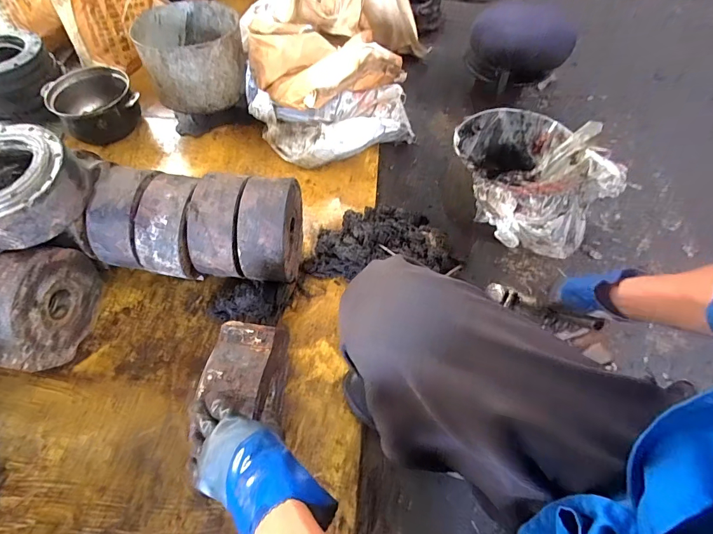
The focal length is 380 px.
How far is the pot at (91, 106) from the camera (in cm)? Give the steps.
Edge pixels: (44, 104), (140, 105)
Actual span ≈ 29.3 cm
Apparent span = √((140 - 44)² + (105 - 104)²) = 96 px
Depth = focal length × actual span / apparent span = 380 × 29.3 / 96 = 116.0 cm
